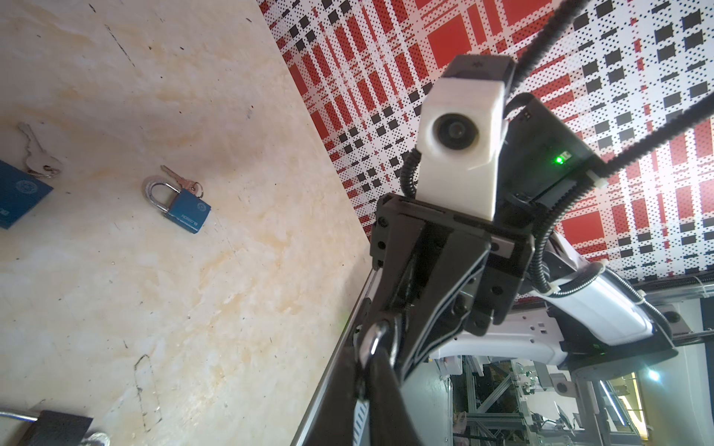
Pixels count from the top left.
Operator: Facing the same way as the lens, would the blue padlock at (185, 210) be off to your right or left?
Robot: left
Operator: Suppose the picture is shown in a mirror. Does the blue padlock at (185, 210) then appear on the right?
Robot: yes
